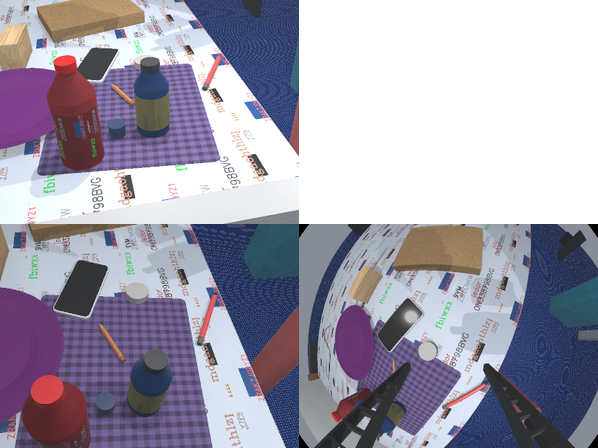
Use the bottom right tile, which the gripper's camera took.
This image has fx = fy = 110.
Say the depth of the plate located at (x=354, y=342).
around 29.1 cm
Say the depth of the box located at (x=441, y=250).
around 23.4 cm
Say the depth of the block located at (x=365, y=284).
around 24.0 cm
